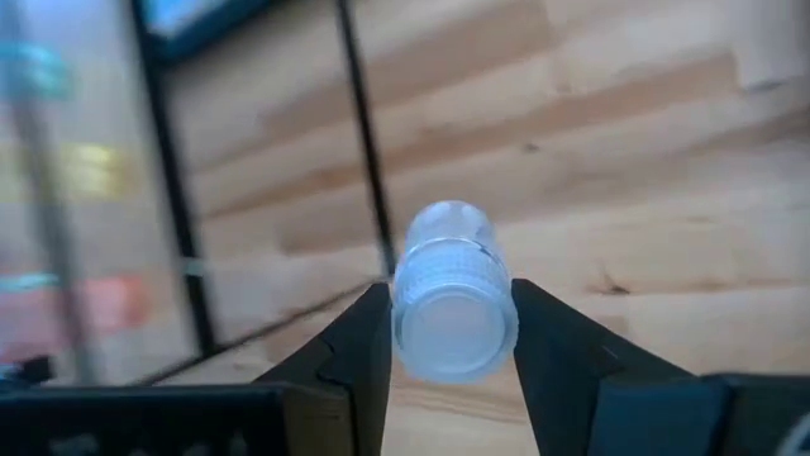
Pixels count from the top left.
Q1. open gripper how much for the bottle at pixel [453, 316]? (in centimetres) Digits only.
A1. 2.7

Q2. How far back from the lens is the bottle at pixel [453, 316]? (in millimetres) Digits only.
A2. 90

